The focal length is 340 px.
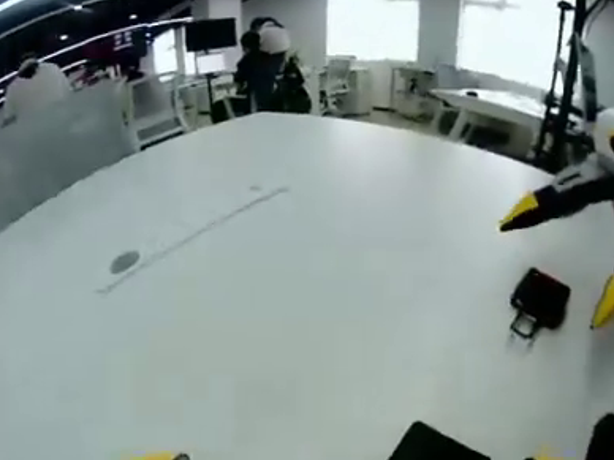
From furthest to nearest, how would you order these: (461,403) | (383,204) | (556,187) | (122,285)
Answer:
(383,204)
(122,285)
(556,187)
(461,403)

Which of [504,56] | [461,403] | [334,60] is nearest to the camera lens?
[461,403]

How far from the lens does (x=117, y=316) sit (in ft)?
0.939

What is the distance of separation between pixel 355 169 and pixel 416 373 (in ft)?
1.323

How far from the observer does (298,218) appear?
16.28 inches

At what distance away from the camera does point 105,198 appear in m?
0.594

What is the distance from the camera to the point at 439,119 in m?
2.516

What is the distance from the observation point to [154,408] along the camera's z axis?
0.198 m

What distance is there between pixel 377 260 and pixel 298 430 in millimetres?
192

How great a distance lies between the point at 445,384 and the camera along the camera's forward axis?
196mm

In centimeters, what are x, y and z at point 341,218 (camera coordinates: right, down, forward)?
(4.1, -1.4, 40.7)

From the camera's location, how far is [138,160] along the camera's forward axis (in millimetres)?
806

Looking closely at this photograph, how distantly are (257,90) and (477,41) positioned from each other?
3.207 m

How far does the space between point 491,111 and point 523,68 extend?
292.0 cm

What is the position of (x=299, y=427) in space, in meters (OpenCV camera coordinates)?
(-0.007, 0.120, 0.181)

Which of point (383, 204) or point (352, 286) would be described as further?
point (383, 204)

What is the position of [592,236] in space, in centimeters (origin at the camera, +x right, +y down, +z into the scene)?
(40.6, -1.5, 35.7)

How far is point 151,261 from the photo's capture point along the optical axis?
365 mm

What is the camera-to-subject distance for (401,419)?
0.178 metres

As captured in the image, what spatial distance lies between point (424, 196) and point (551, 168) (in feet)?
2.240

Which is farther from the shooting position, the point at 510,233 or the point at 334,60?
the point at 334,60

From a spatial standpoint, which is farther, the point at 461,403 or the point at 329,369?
the point at 329,369

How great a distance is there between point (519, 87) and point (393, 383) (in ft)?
15.910
